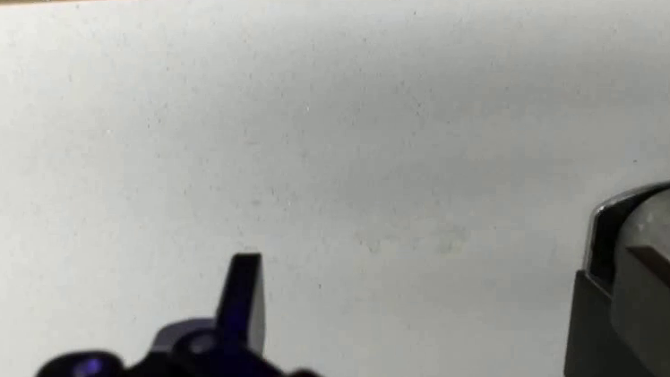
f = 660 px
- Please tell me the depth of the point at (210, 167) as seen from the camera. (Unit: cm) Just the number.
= 72.0
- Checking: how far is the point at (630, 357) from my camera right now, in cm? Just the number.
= 71.1
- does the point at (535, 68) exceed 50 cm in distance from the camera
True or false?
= True
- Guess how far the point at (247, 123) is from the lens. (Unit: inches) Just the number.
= 27.8
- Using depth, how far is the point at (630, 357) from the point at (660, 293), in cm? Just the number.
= 64.2
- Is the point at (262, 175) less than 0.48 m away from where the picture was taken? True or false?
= False
